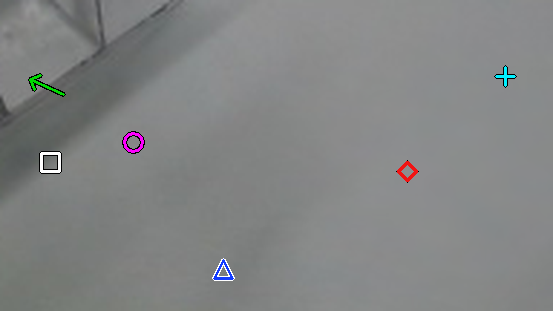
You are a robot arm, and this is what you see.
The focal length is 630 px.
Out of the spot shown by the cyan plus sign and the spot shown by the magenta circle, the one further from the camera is the spot shown by the cyan plus sign.
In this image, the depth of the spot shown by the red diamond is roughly 217 mm.
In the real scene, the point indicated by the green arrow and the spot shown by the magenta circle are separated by 39 mm, point to point.
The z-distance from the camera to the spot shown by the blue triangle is 192 mm.
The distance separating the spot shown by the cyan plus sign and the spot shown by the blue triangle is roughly 133 mm.
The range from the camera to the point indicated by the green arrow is 200 mm.
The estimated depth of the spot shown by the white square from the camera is 199 mm.
